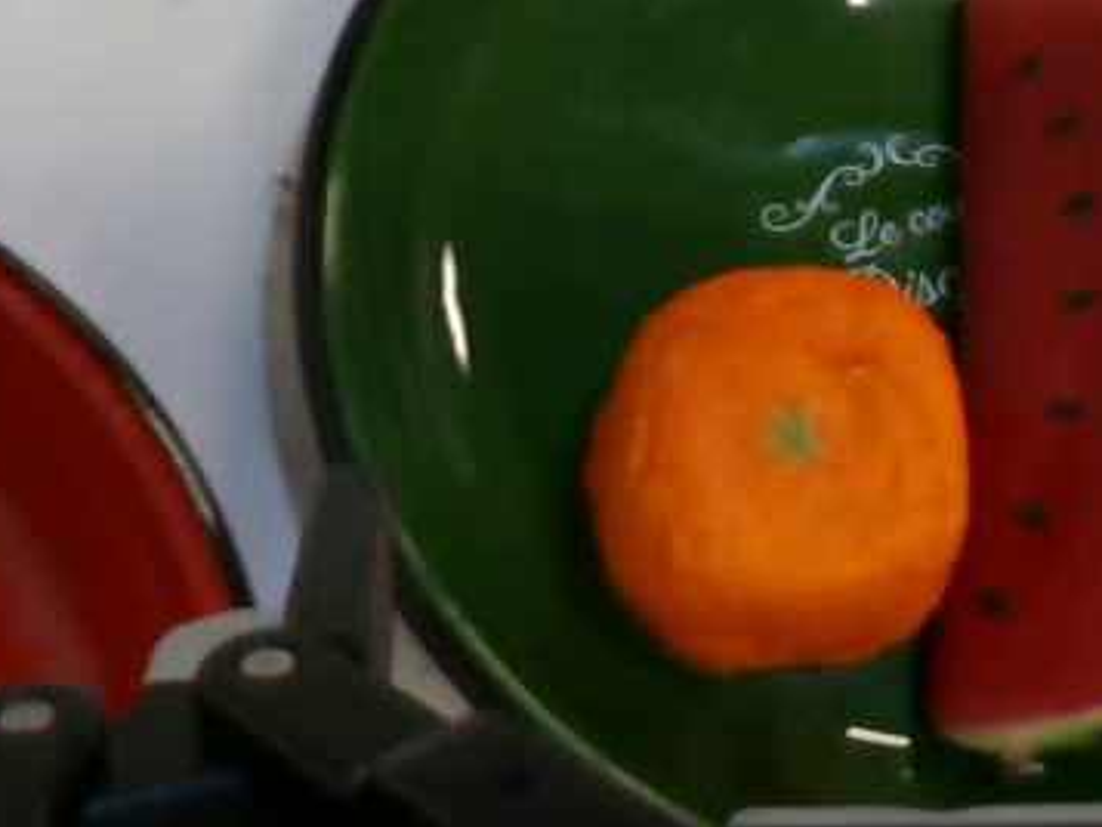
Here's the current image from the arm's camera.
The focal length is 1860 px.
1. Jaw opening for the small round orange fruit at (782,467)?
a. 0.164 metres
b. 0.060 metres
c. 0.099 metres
b
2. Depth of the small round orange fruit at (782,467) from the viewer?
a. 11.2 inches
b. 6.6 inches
a
